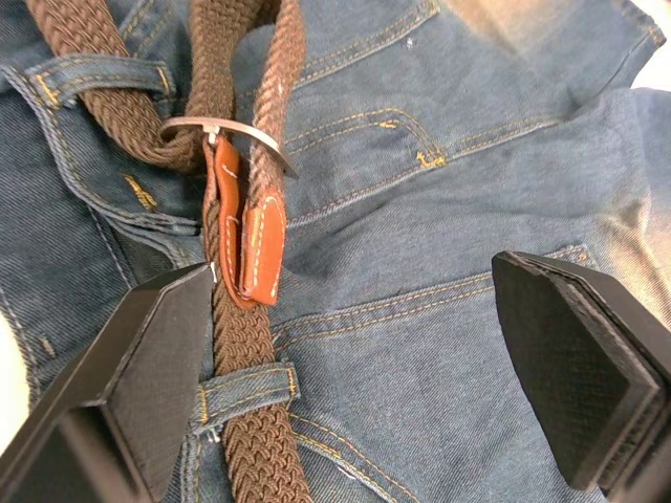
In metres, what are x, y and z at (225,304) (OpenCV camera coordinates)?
(-0.034, 0.018, 0.131)

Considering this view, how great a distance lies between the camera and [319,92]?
0.211 meters

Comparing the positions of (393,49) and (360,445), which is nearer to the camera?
(360,445)

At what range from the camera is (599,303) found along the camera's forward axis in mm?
69

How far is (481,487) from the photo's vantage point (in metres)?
0.194

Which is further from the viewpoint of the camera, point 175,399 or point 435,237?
point 435,237

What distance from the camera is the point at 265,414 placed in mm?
137

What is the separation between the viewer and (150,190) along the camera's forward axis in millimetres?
151

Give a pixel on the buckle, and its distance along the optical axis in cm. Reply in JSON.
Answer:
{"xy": [225, 126], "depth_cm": 12.9}

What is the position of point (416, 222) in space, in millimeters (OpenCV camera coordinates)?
(42, -13, 210)

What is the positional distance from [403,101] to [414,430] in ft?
0.555

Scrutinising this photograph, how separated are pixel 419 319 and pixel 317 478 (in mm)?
86

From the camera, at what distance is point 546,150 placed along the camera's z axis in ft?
0.835

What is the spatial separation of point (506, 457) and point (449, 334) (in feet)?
0.217

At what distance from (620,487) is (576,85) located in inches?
11.97

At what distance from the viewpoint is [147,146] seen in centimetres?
14.0

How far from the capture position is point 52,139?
137mm

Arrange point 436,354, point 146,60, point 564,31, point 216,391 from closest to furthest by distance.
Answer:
point 216,391
point 146,60
point 436,354
point 564,31
